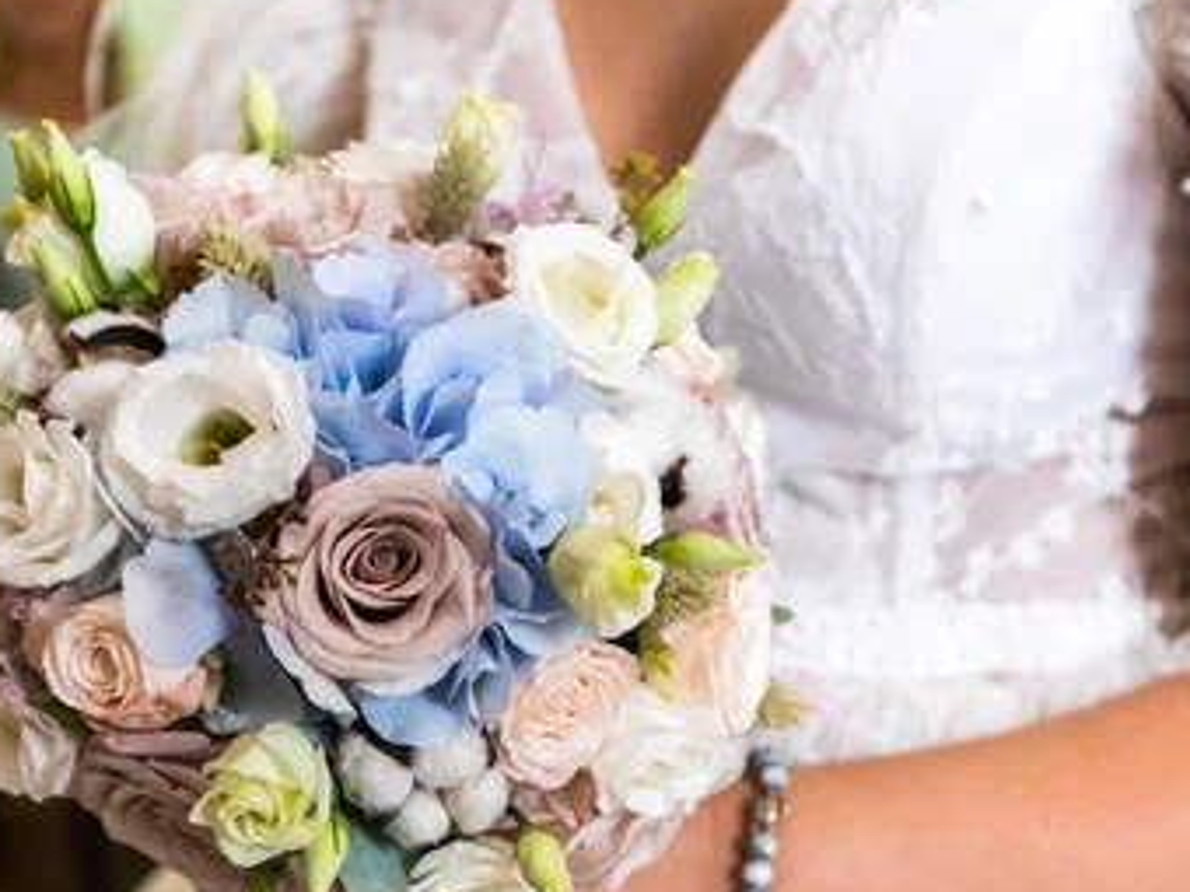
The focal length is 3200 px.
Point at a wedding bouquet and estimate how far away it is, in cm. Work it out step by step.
Pixel: (358, 526)
Endpoints: (8, 225), (687, 806)
Size in the image = sqrt((687 - 8)**2 + (806 - 225)**2) = 894 px
True size ~ 23.1 cm
Distance = focal length * true size / size in the image = 3200 * 23.1 / 894 = 82.7 cm
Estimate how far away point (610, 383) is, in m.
0.837
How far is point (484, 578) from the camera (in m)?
0.801
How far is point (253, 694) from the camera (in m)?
0.826
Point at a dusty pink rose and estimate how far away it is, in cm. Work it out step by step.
Pixel: (383, 578)
Endpoints: (323, 669), (446, 484)
Size in the image = sqrt((446 - 323)**2 + (669 - 484)**2) = 222 px
True size ~ 5.5 cm
Distance = focal length * true size / size in the image = 3200 * 5.5 / 222 = 79.3 cm
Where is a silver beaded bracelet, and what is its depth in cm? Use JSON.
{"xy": [757, 862], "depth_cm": 94.4}
